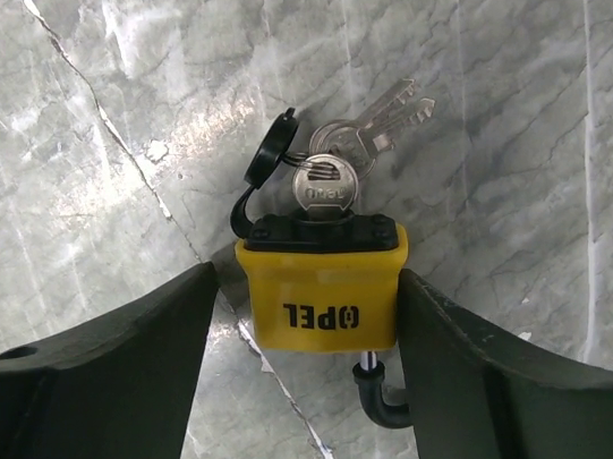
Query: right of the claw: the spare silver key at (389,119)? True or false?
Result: True
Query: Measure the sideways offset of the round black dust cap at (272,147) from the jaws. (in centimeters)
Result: left 0.9
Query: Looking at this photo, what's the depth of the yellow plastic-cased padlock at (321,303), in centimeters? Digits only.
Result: 12.9
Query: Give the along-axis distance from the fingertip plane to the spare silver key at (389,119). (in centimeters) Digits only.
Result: 3.5
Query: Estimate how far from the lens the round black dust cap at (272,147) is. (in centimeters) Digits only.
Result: 13.5
